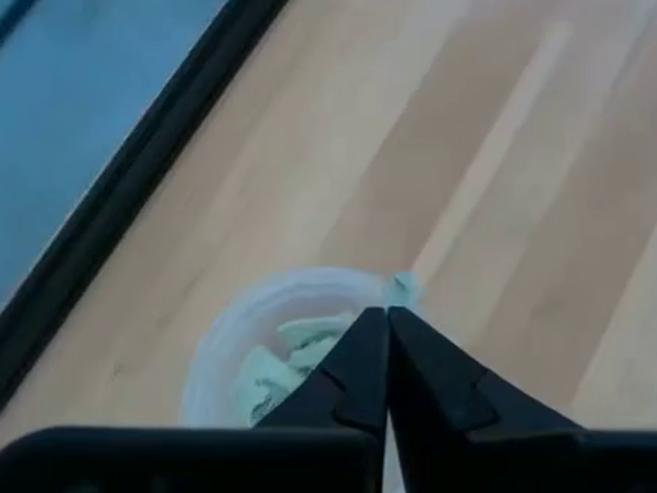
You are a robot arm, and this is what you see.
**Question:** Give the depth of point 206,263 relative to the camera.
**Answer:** 26.7 cm.

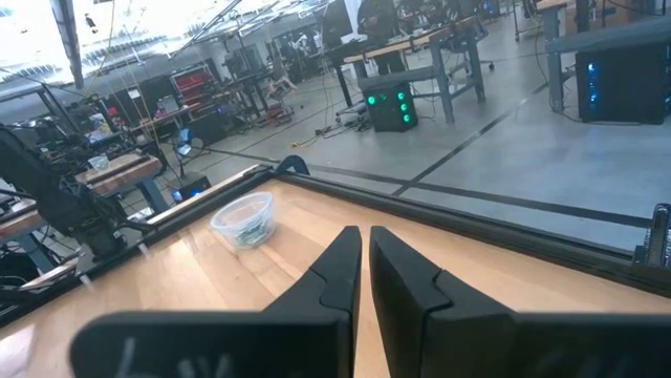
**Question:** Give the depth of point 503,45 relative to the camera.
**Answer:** 351.3 cm.

